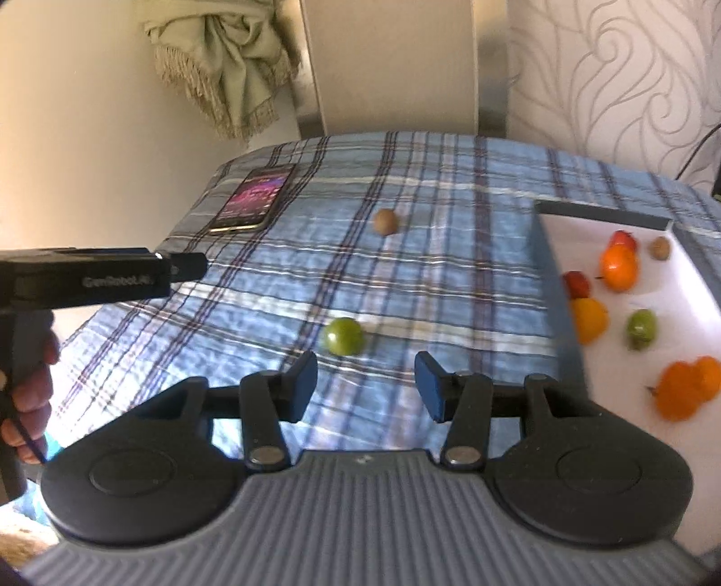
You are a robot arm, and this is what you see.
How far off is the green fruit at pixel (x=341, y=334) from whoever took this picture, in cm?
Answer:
Roughly 21.7cm from the viewpoint.
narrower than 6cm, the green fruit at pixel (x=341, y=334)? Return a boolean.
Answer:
true
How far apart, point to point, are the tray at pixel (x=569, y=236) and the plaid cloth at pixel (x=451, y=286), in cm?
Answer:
It's about 13.4cm.
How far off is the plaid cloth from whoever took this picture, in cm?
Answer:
Roughly 26.1cm from the viewpoint.
